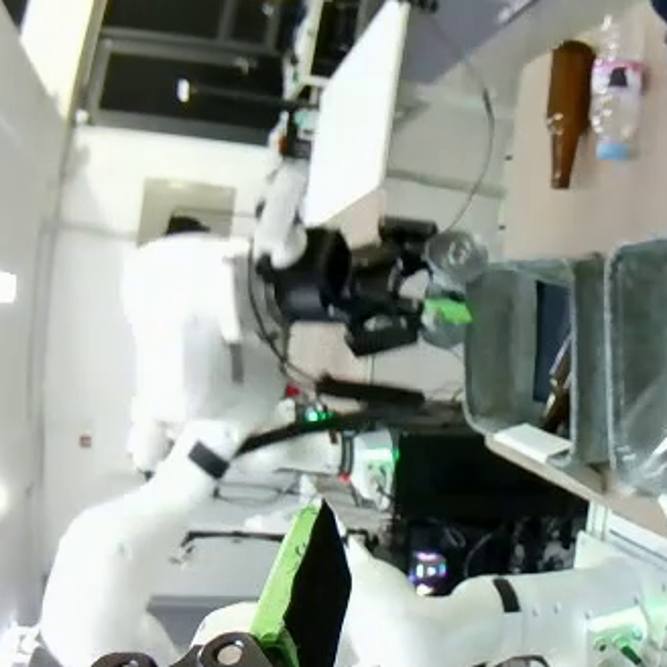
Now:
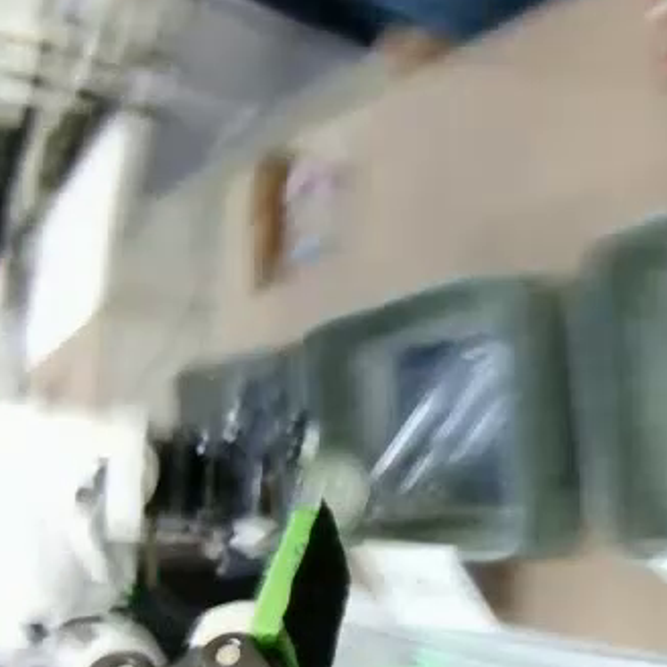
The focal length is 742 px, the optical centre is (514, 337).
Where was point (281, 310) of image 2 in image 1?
[582, 212]
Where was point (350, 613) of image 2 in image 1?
[624, 542]
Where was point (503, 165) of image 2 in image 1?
out of view
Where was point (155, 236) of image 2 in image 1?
[437, 118]
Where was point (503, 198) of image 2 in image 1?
out of view
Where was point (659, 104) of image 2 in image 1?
out of view
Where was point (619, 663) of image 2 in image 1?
out of view
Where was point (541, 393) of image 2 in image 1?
out of view
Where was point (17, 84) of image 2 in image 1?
out of view
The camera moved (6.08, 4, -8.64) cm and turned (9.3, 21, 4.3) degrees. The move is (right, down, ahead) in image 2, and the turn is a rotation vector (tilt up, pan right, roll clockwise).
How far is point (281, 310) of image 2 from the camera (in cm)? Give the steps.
Match in image 1: (582, 212)
Lens distortion: too large to triangulate
Estimated depth ≈ 99.8 cm
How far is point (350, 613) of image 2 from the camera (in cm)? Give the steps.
Match in image 1: (624, 542)
Lens distortion: too large to triangulate
Estimated depth ≈ 100.9 cm
